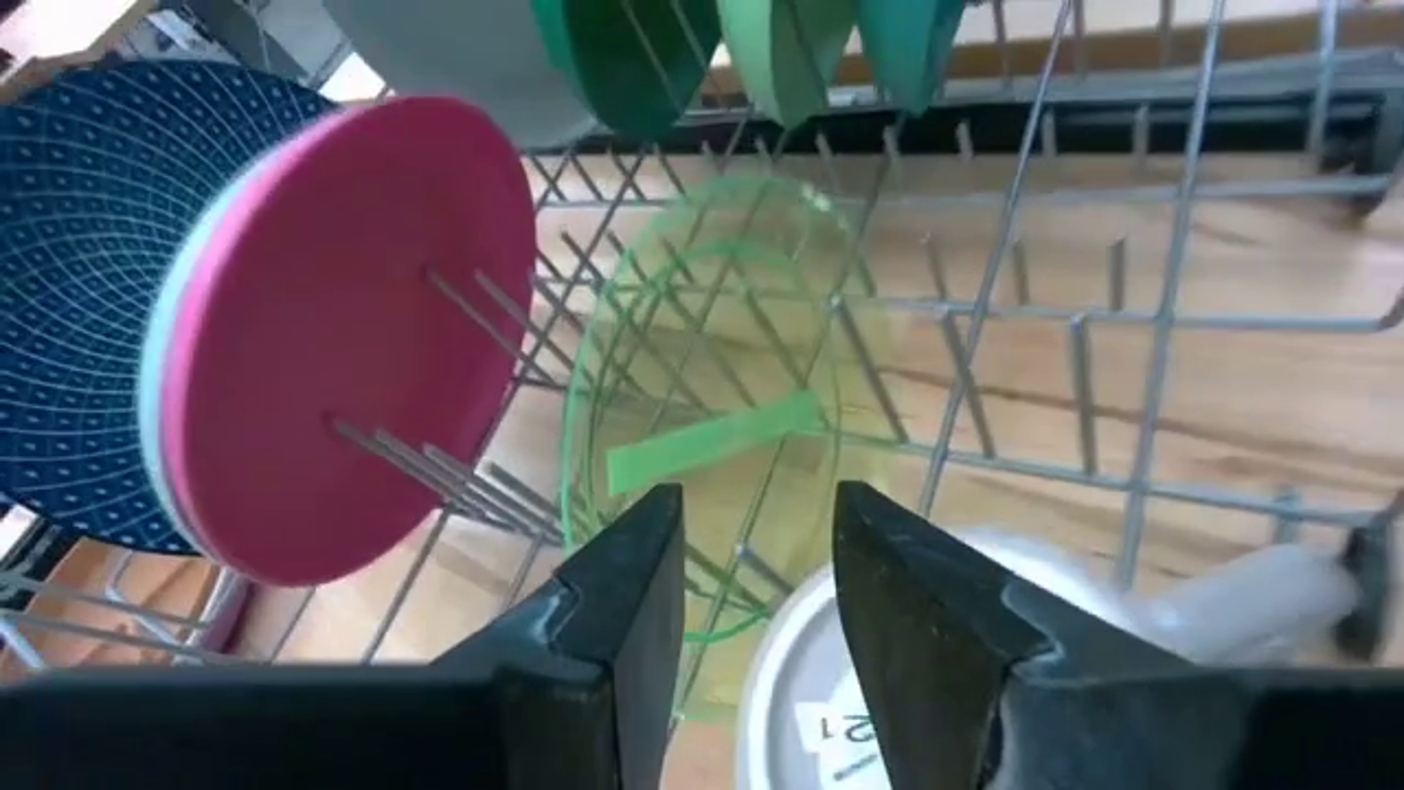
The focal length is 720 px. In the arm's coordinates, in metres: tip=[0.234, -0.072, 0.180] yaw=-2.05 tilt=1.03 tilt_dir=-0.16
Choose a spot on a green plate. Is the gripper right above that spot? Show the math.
Green plate: at (637, 77)
Spot straight below the gripper: (985, 715)
Error right in the picture ≈ -0.092 m
Error up in the picture ≈ 0.290 m
Picture right, in the arm's axes = (cos(yaw), sin(yaw)) = (cos(-2.05), sin(-2.05)) = (-0.461, -0.887)
Picture up, in the arm's axes = (-sin(yaw), cos(yaw)) = (0.887, -0.461)
Move = error right × picture right + error up × picture up = -0.092 × (-0.461, -0.887) + 0.290 × (0.887, -0.461) = (0.300, -0.052) m
Target = tip + move = (0.234, -0.072) + (0.300, -0.052) = (0.534, -0.124) m
Length of the move = √(0.300² + (-0.052)²) = 0.304 m
Lined up (within 0.02 m)? 0.304 ≥ 0.02, so no
